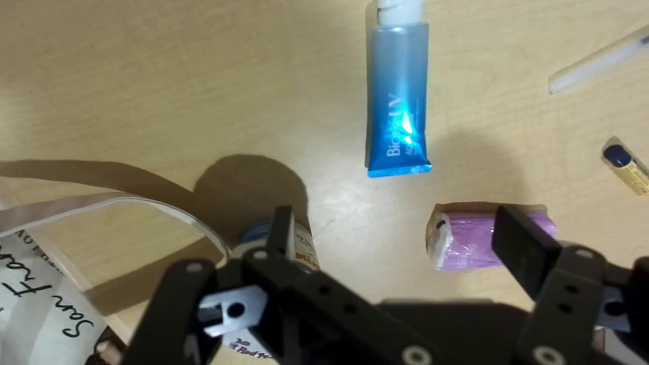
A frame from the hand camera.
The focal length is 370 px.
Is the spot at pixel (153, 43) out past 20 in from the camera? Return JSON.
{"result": false}
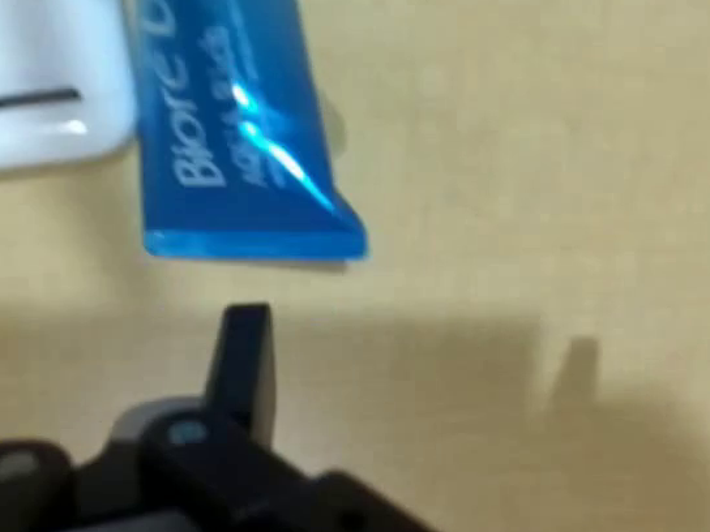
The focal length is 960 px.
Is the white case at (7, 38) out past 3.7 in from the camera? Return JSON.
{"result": true}
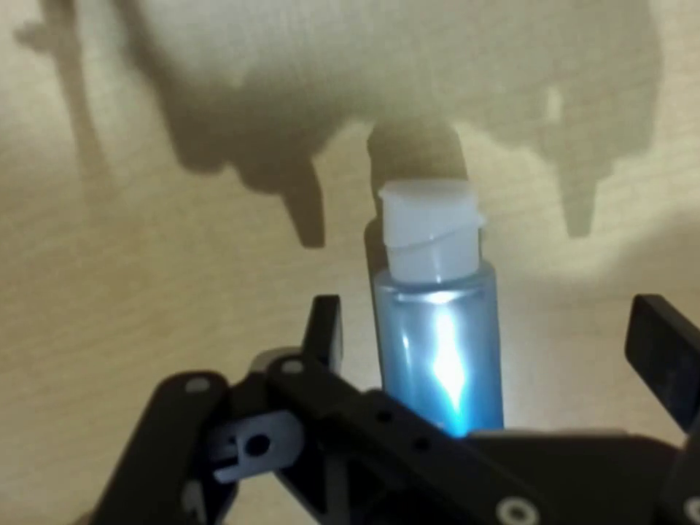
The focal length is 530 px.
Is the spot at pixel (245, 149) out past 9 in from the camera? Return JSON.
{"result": false}
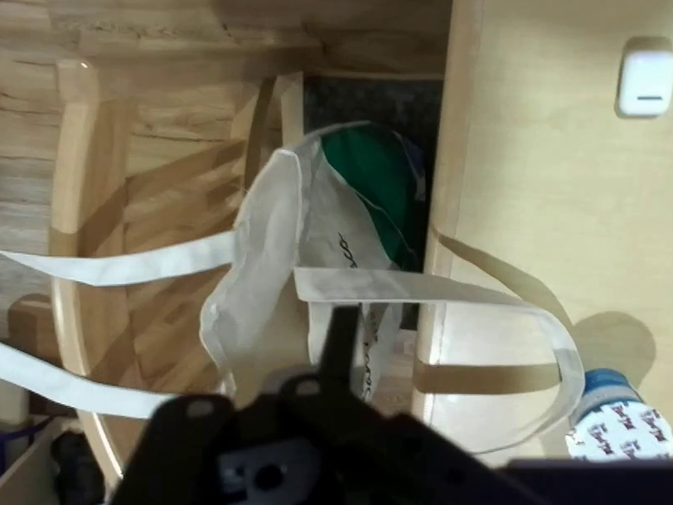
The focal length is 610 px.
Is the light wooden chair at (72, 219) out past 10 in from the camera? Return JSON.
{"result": true}
